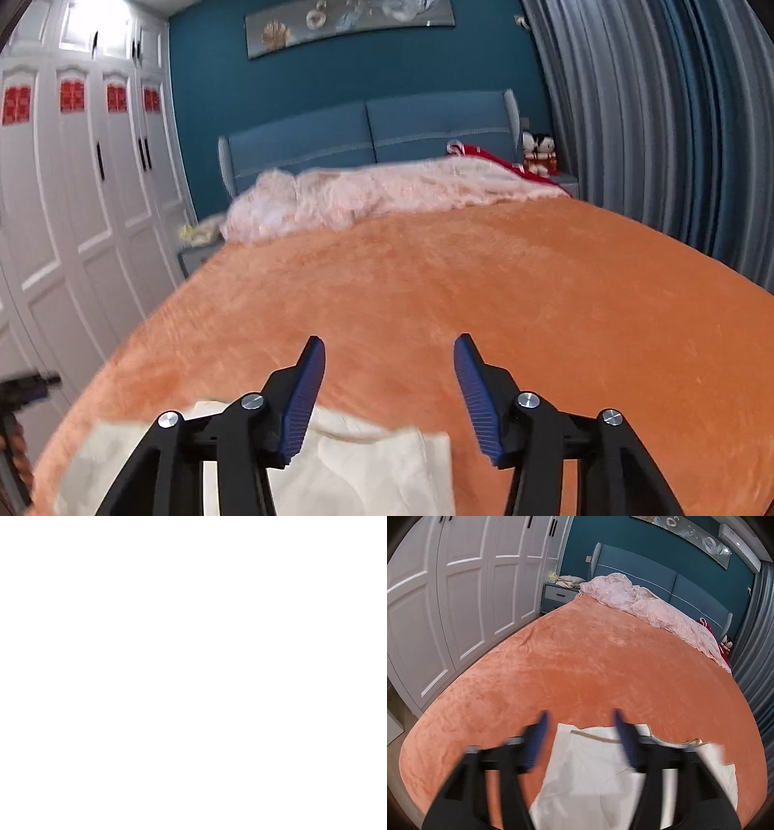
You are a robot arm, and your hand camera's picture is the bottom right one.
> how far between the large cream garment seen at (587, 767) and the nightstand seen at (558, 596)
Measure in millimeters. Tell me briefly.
Roughly 1683 mm.
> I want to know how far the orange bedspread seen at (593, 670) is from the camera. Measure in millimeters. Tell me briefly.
Looks like 447 mm.
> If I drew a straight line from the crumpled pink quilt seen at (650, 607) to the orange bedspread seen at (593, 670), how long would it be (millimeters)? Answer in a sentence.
The distance is about 1039 mm.
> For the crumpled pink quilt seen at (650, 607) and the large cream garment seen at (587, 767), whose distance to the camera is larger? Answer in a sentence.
The crumpled pink quilt is the more distant one.
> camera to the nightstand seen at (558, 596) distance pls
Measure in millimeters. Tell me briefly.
Depth: 1515 mm.
